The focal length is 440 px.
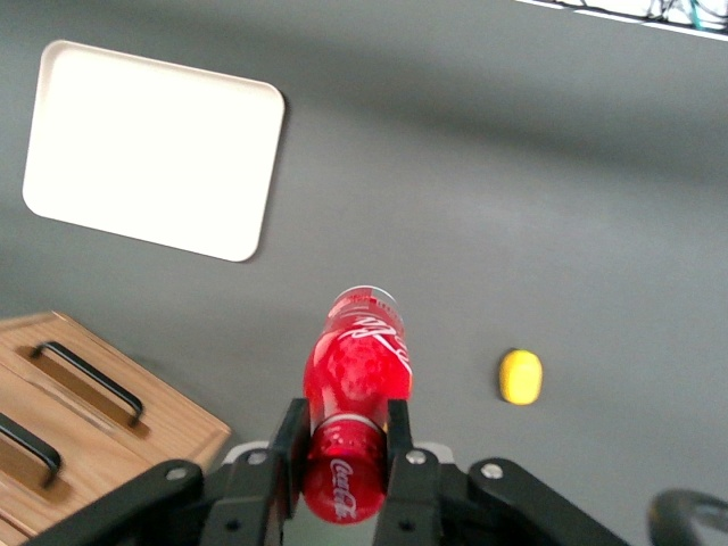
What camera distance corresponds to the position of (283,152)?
25.53 inches

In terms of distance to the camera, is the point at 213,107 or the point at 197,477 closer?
the point at 197,477

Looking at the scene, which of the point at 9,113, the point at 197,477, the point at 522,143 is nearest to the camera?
the point at 197,477

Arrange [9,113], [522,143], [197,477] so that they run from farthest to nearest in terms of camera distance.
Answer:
1. [9,113]
2. [522,143]
3. [197,477]

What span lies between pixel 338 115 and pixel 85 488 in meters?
0.553

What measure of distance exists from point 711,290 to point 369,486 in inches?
27.64

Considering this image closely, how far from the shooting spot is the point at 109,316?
0.689 metres

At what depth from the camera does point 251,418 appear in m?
0.689

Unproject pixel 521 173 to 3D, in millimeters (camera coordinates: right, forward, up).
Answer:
(218, 629, 144)

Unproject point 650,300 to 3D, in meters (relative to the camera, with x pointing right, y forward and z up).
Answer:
(0.408, 0.633, -0.040)

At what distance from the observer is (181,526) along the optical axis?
9.7 cm

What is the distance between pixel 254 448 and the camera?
11.5 cm

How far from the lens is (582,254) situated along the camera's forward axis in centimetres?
63.3

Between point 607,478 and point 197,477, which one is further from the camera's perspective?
point 607,478

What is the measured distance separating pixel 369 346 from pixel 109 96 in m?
0.681

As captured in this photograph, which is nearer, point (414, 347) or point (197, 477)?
point (197, 477)

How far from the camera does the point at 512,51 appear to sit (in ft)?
2.017

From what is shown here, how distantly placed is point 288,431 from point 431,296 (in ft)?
1.767

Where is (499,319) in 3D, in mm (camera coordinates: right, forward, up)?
(193, 650, -68)

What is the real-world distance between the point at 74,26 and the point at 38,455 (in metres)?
0.605

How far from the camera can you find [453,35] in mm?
618

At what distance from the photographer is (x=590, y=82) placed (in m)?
0.612

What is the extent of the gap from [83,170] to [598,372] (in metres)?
0.841
